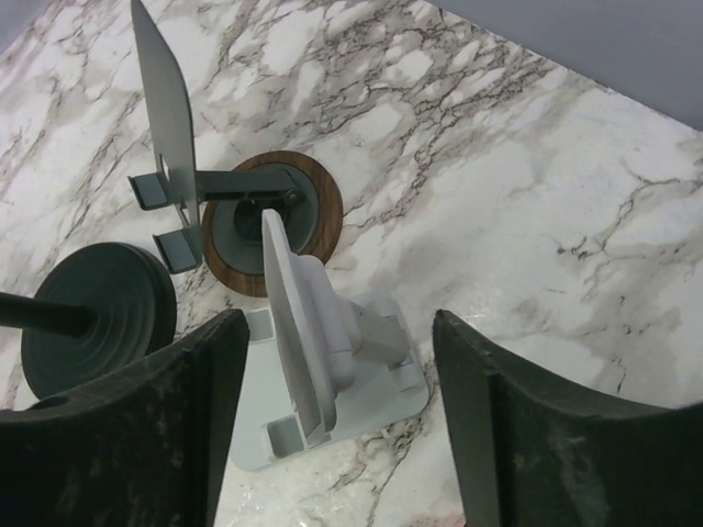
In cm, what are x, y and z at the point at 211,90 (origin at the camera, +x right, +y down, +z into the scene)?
(-10.6, -13.0, 31.5)

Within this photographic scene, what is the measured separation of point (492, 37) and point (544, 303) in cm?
16.5

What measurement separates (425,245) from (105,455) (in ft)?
0.623

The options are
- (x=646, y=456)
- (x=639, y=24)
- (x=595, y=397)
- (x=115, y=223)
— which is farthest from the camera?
(x=115, y=223)

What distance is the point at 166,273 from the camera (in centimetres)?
27.7

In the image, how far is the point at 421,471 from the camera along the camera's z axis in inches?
8.06

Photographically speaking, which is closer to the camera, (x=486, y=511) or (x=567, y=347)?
(x=486, y=511)

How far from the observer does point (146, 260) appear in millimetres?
272

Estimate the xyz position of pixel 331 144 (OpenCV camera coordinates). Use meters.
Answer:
(-0.015, -0.077, 0.271)

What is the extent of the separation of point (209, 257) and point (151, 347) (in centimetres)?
6.3

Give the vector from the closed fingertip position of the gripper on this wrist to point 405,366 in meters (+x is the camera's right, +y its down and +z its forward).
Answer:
(0.031, 0.029, 0.063)

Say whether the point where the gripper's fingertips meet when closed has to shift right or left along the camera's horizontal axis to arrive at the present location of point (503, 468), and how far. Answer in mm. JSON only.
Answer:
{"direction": "right", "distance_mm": 33}

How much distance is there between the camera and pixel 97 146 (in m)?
0.335

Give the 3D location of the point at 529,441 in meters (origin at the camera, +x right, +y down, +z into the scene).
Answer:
(0.027, 0.027, 0.066)

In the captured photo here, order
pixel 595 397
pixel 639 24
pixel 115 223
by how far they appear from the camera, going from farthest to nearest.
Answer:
1. pixel 115 223
2. pixel 639 24
3. pixel 595 397

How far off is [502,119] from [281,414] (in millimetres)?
204

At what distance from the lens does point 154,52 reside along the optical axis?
155 millimetres

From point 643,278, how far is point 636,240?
1.9 cm

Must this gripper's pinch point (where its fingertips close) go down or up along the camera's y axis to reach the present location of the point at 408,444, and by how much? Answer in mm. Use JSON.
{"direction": "down", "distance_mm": 67}

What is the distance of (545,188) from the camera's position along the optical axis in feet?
0.735

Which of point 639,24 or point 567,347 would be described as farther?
point 639,24

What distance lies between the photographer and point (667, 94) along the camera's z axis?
223mm

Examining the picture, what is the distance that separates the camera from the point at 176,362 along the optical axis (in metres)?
0.097

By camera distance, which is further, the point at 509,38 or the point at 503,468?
the point at 509,38

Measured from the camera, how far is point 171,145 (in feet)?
0.588

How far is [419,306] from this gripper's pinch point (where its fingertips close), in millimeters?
87

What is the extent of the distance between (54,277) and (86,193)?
0.236 ft
